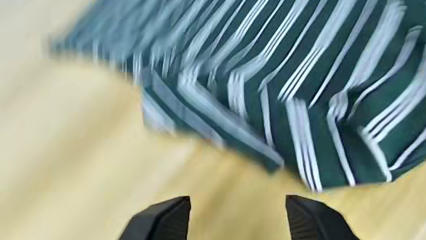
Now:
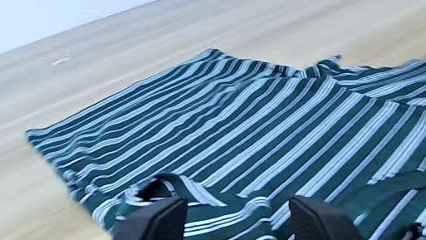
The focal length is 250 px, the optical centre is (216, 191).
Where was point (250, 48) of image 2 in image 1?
out of view
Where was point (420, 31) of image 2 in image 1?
out of view
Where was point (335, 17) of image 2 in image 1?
out of view
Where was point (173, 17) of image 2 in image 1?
out of view
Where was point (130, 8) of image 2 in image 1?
out of view
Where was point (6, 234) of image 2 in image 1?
[89, 135]
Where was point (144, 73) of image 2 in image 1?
out of view
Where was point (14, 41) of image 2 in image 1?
out of view
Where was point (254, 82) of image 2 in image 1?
out of view
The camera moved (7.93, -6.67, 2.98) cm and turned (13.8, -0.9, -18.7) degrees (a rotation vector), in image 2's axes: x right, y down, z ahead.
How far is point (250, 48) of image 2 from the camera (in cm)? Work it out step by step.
Same point in image 1: out of view, so can't triangulate
Estimated depth ~ 41.5 cm
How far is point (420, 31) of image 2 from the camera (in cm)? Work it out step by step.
Same point in image 1: out of view, so can't triangulate
Estimated depth ~ 35.7 cm
